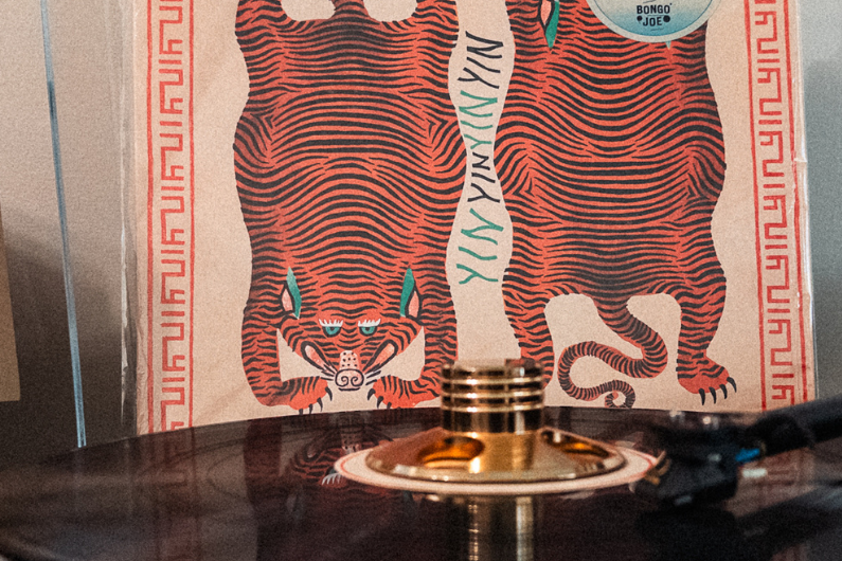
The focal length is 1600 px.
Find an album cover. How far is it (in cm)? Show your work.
Location: (465, 119)
Opposite edges: (133, 119), (796, 124)
Size in the image = √((796 − 133)² + (124 − 119)²) = 663 px
Actual size ≈ 31.3 cm
Distance = focal length × actual size ÷ size in the image = 1600 × 31.3 ÷ 663 = 75.5 cm
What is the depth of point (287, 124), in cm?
75.2
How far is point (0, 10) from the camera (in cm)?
82.4
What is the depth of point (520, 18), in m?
0.757
